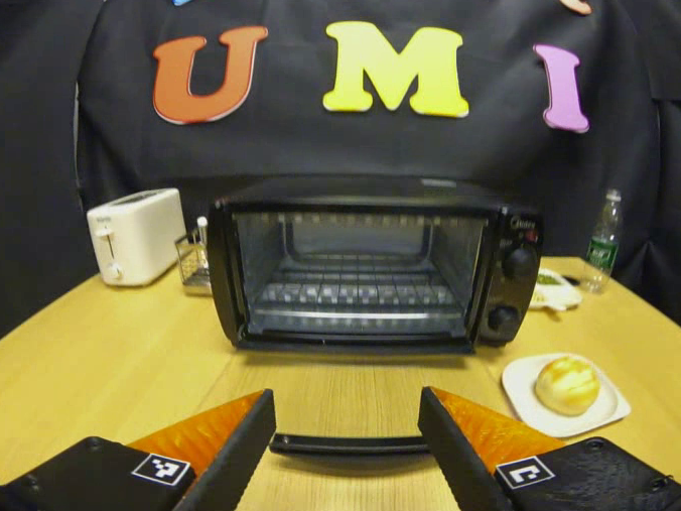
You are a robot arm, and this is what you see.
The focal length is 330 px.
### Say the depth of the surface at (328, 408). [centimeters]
26.4 centimeters.

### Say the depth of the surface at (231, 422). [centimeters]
10.7 centimeters.

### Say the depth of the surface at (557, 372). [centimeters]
24.1 centimeters.

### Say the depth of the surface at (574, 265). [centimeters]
57.3 centimeters.

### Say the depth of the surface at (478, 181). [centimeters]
65.2 centimeters.

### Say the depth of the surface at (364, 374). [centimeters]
31.2 centimeters.

